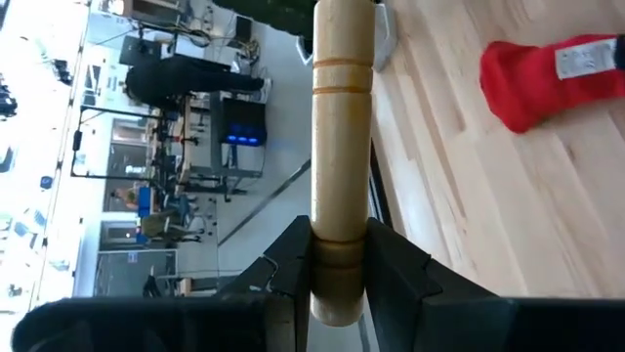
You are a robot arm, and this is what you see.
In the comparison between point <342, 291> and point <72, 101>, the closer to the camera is point <342, 291>.
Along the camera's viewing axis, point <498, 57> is 33 centimeters out.
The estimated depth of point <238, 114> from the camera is 347 centimeters.
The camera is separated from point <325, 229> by 9 centimeters.
